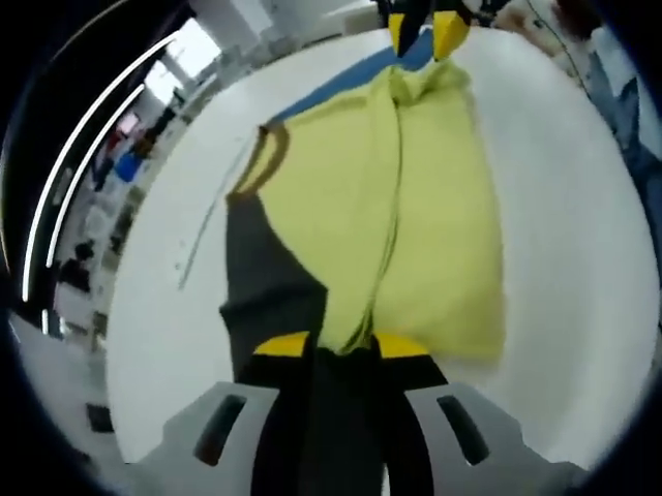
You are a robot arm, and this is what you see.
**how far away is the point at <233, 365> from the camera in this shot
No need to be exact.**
16 centimeters

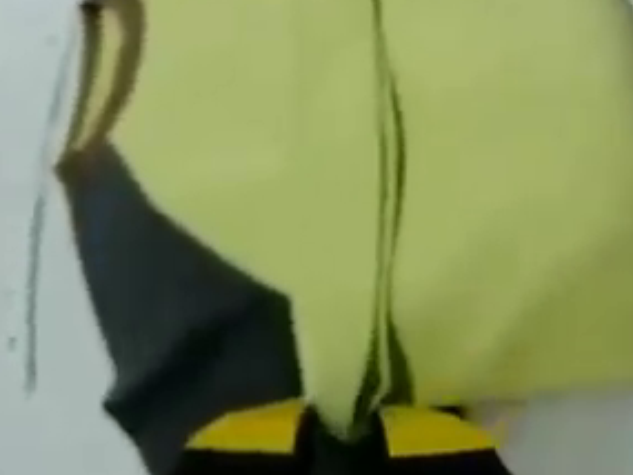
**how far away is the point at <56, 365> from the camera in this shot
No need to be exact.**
23 centimeters

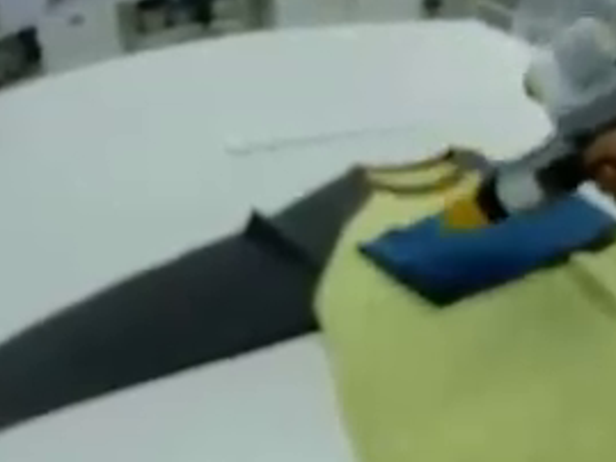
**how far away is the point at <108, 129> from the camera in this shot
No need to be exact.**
68 centimeters

